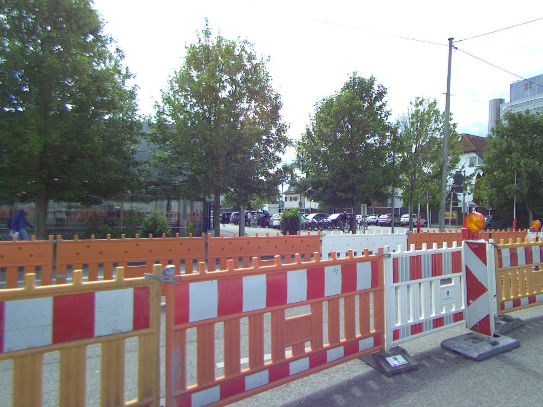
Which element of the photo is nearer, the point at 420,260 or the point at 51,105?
the point at 420,260

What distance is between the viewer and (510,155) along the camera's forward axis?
27561 mm

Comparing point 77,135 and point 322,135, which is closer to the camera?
point 77,135

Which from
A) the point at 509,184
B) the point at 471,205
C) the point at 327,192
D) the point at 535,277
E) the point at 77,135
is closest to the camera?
the point at 535,277

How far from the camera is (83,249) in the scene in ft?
16.8

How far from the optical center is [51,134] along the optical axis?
10.1m

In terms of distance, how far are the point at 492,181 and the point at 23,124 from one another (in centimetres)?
3357

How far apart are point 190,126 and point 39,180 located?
5.88 meters

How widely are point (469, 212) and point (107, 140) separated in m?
37.9

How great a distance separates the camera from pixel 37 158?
12531 millimetres

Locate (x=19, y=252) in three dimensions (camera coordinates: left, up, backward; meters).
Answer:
(3.50, -0.65, -4.80)

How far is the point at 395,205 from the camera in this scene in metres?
46.8

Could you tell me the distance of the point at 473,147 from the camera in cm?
3919

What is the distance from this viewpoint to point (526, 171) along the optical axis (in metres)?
26.6

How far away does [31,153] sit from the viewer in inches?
426

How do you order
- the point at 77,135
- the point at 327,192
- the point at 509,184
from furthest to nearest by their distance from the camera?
1. the point at 509,184
2. the point at 327,192
3. the point at 77,135

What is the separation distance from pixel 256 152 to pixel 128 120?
4632mm

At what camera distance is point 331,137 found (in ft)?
51.9

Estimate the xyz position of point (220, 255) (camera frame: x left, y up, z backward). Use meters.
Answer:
(0.88, -0.86, -5.81)

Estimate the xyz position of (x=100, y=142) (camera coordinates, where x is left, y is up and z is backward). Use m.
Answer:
(5.75, 1.96, -11.56)

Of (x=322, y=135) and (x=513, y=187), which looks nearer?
(x=322, y=135)

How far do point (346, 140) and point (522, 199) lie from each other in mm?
23208

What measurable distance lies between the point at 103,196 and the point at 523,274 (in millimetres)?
15611
